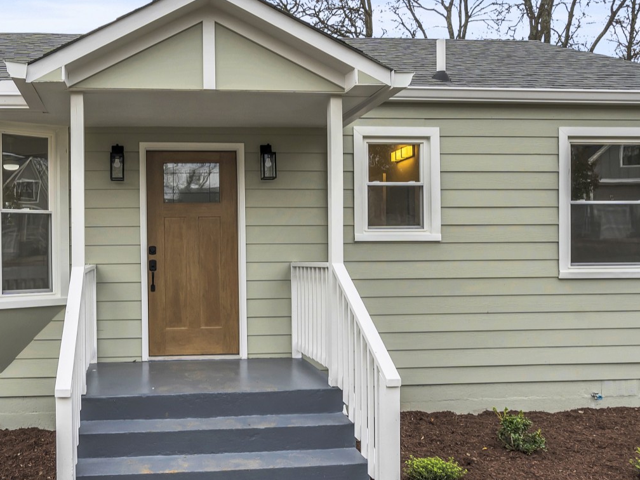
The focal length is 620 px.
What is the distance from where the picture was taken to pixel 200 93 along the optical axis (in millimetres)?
4126

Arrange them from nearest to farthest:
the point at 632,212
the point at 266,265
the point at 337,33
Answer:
the point at 266,265 → the point at 632,212 → the point at 337,33

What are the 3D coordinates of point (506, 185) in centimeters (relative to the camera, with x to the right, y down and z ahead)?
(165, -50, 625)

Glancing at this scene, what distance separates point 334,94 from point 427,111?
189 centimetres

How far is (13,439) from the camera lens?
4658mm

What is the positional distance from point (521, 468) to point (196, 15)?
3905 mm

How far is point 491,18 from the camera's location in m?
15.1

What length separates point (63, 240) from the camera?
5.01m

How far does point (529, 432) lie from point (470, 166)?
2.37 m

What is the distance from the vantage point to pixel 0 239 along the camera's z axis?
15.5ft

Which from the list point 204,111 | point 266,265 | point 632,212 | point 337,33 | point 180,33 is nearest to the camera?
point 180,33

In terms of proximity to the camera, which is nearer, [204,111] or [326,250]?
[204,111]

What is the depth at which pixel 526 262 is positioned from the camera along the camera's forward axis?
20.7ft

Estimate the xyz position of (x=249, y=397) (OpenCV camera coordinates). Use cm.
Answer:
(-50, 108, 422)

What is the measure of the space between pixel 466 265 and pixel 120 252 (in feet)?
10.5

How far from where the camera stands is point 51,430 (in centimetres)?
494

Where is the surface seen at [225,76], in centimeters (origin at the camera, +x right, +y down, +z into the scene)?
(-64, -109, 409)

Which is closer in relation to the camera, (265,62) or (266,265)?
(265,62)

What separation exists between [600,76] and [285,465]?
5.23m

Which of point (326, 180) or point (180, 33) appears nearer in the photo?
point (180, 33)

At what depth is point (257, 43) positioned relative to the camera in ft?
13.6

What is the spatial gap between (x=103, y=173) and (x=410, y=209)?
2.85 m

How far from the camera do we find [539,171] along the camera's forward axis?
6.35 metres
